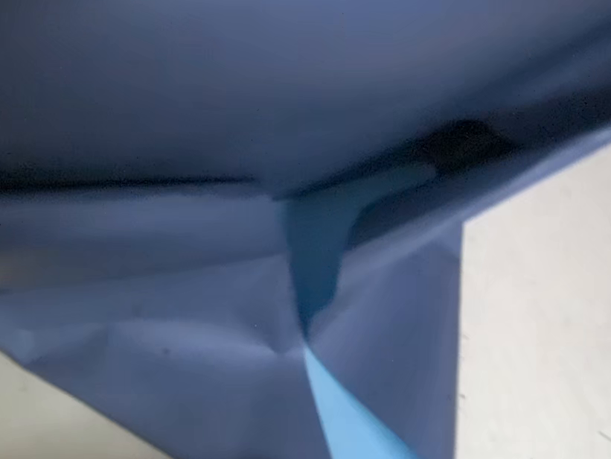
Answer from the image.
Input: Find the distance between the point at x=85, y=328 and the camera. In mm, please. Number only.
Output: 94
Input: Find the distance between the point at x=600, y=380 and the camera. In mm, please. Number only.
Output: 140
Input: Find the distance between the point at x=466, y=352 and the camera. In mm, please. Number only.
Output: 127
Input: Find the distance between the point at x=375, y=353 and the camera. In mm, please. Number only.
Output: 115
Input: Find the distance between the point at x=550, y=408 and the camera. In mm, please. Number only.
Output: 131
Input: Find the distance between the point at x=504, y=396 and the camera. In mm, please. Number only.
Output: 127
